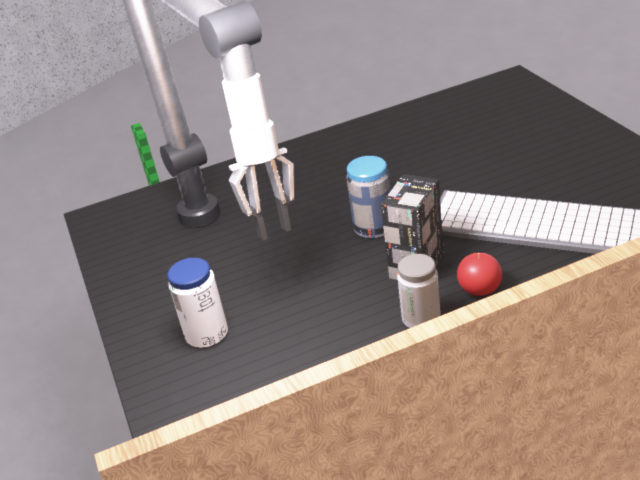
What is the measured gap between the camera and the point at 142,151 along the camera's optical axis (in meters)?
3.044

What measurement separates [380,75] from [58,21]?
1.644m

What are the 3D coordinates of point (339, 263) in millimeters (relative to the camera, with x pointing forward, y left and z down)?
(1508, -35, 42)

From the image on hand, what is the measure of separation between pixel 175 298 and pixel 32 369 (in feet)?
5.238

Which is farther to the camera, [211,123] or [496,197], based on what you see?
[211,123]

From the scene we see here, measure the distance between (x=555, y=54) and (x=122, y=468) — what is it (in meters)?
3.750

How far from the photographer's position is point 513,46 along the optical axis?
4.177 m

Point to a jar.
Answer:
(418, 289)

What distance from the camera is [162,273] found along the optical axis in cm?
155.7

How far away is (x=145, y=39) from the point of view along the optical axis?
146.9cm

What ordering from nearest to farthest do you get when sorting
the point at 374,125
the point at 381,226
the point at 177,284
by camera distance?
the point at 177,284 → the point at 381,226 → the point at 374,125

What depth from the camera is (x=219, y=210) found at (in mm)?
1685

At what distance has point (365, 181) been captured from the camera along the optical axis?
1.479 meters

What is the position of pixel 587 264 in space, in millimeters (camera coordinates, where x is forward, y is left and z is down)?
(807, -257, 24)

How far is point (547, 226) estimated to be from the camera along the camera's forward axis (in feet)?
4.865

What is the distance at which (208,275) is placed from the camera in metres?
1.314

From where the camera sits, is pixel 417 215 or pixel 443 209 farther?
pixel 443 209

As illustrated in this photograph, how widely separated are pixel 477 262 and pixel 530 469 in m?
0.477
